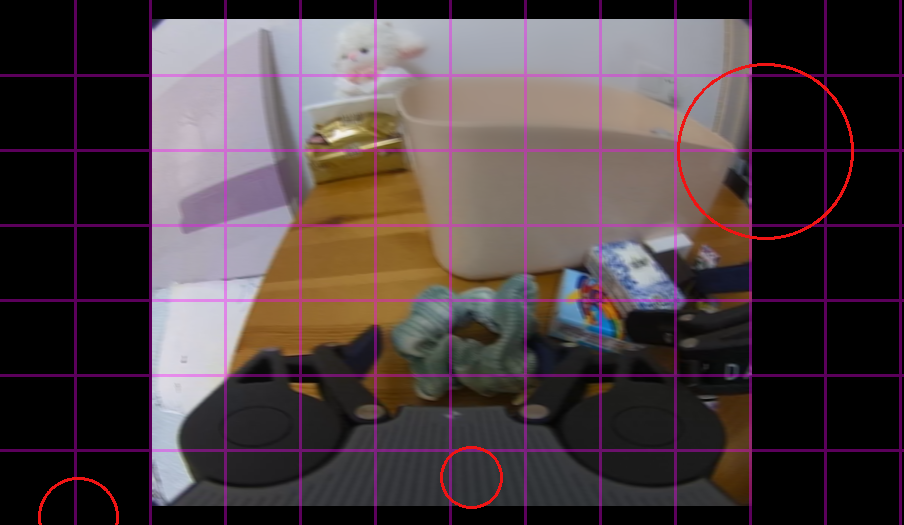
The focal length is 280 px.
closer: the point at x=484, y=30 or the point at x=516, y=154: The point at x=516, y=154.
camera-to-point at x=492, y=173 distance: 0.14 metres.
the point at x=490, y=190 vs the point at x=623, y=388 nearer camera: The point at x=623, y=388.
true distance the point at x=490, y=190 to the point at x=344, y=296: 0.14 metres.
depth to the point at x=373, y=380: 0.16 metres.
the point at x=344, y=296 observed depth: 0.21 metres.
